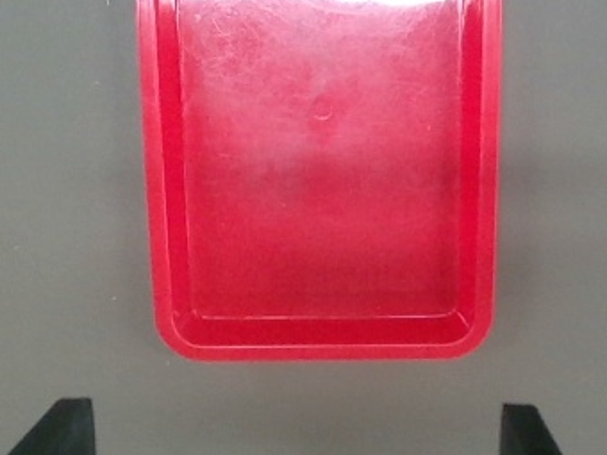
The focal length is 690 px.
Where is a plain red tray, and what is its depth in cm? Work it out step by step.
Pixel: (318, 57)
Edge pixels: (145, 140), (497, 140)
Size in pixels = 497 - 145 = 352 px
True size ≈ 26.3 cm
Distance = focal length · true size / size in pixels = 690 · 26.3 / 352 = 51.6 cm
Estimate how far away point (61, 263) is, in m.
0.564
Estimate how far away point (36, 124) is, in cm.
54.5
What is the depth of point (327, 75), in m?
0.536
